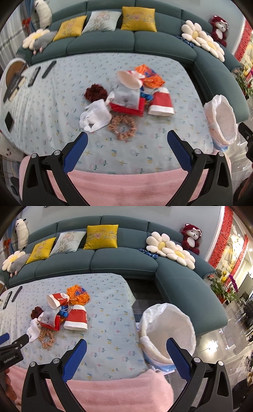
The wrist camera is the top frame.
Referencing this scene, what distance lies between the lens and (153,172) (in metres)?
0.205

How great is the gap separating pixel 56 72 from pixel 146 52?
0.749 m

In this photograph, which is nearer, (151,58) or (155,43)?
(151,58)

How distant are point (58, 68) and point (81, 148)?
1.750ft

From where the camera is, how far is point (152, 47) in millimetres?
775

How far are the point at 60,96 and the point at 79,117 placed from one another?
139mm

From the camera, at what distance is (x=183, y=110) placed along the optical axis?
0.312m

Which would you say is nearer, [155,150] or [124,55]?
[155,150]

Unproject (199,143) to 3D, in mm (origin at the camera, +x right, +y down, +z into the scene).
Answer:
(249, 139, 241)

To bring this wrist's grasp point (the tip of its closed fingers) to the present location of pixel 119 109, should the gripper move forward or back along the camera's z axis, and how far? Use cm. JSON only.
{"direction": "forward", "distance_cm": 14.0}

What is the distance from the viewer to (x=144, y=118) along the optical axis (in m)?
0.293

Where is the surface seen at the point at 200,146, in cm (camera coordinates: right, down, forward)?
(25.3, 14.6, 23.7)

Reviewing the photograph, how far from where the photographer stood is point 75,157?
73 mm

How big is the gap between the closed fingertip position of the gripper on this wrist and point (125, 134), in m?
0.128

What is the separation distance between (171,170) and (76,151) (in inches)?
9.54

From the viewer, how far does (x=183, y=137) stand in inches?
10.20

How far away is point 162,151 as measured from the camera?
0.238 meters

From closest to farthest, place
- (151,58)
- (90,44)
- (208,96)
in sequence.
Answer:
(151,58), (208,96), (90,44)

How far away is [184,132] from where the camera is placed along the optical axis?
10.57 inches

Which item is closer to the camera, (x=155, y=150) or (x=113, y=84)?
(x=155, y=150)

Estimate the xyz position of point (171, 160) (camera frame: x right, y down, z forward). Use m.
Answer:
(0.127, 0.162, 0.221)

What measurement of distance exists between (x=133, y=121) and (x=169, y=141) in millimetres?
170

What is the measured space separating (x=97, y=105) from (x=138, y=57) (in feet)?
1.205

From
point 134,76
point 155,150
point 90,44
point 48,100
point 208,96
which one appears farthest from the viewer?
point 90,44

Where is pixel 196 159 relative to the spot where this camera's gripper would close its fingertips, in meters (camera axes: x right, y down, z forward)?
(0.057, 0.011, -0.077)

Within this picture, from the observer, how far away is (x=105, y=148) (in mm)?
239

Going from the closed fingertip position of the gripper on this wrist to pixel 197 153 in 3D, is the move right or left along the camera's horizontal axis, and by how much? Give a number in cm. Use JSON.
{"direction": "right", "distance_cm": 6.1}
